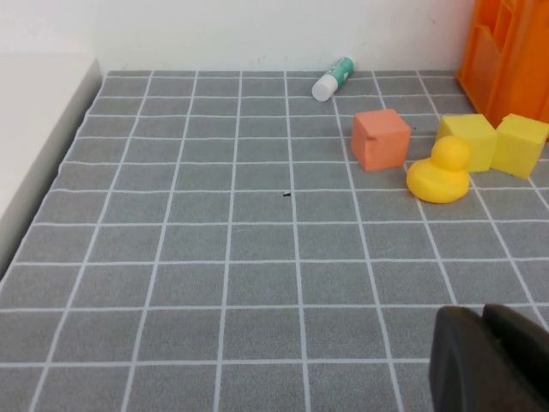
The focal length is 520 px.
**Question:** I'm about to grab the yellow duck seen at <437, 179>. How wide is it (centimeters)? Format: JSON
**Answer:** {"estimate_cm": 4.3}

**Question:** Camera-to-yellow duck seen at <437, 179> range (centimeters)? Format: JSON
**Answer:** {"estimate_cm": 40.4}

